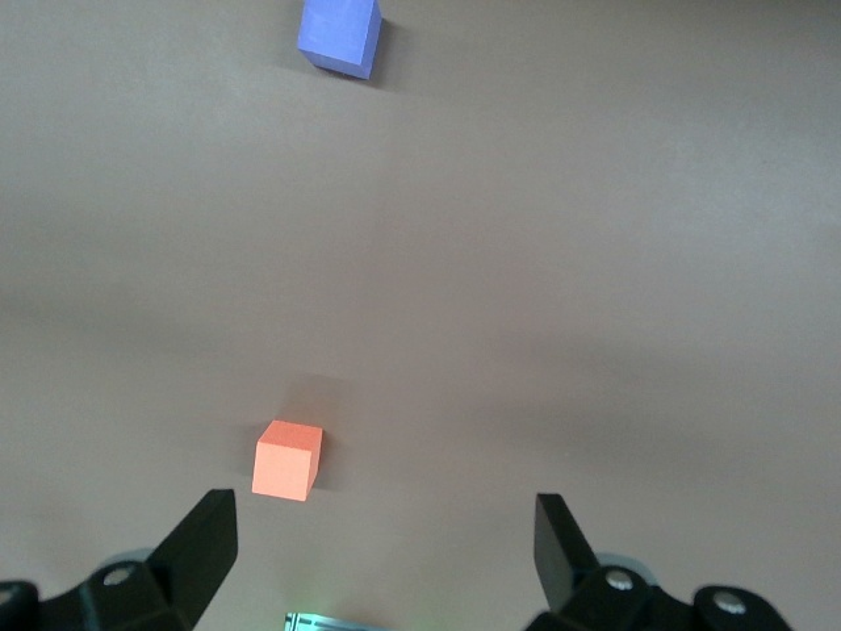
With the camera unmoved, the horizontal direction the orange block at x=287, y=446 must move in to be centred is right.
the on-screen vertical direction for getting the blue block at x=339, y=29 to the orange block at x=287, y=446 is down
